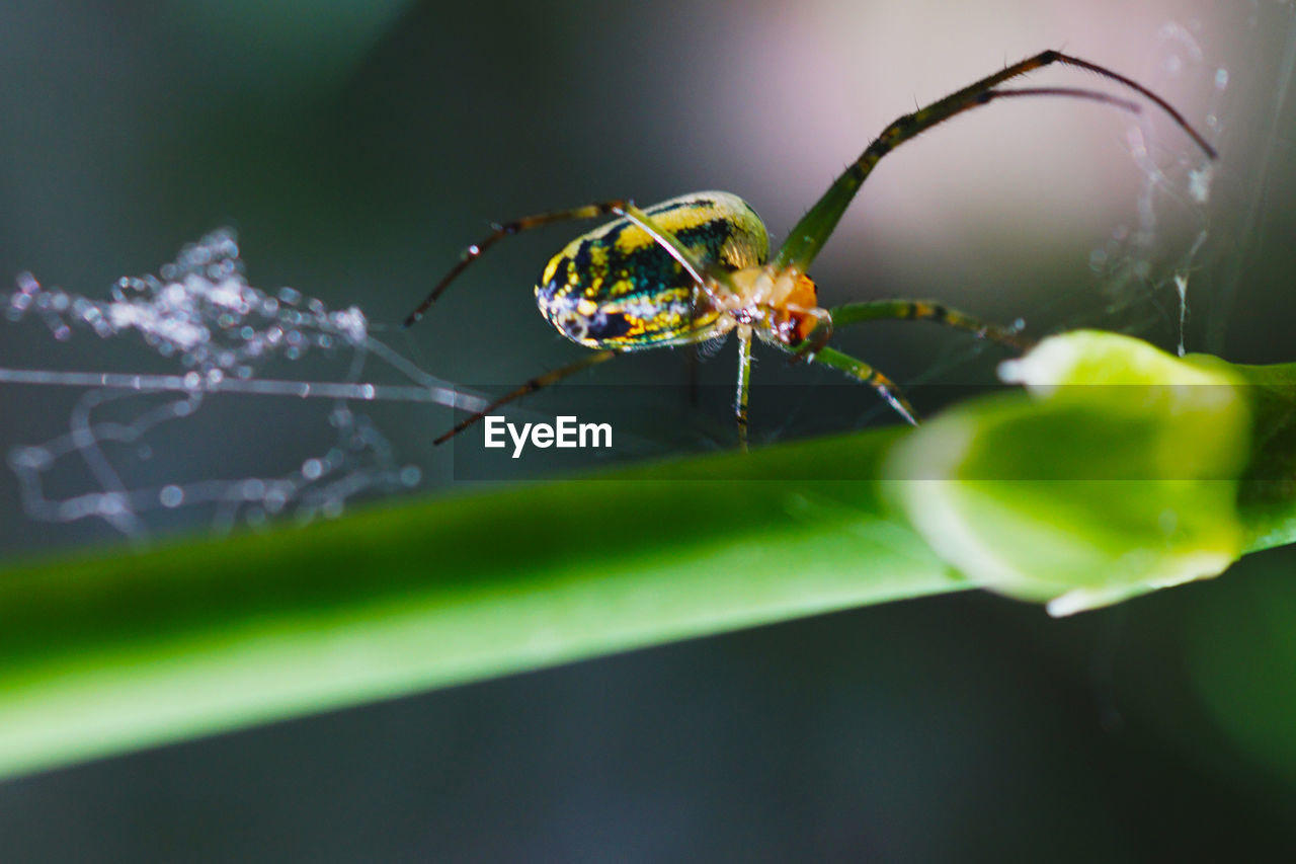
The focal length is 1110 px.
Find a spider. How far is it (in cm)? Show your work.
Position in the image: (735, 271)
Edges: (411, 323), (1189, 129)
Size in pixels = sqrt((1189 - 411)^2 + (323 - 129)^2) = 802 px
Actual size ≈ 2.0 cm
Depth = focal length * actual size / size in pixels = 1110 * 2.0 / 802 = 2.8 cm
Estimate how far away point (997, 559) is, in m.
0.01
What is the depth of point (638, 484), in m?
0.01
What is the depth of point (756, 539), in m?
0.01
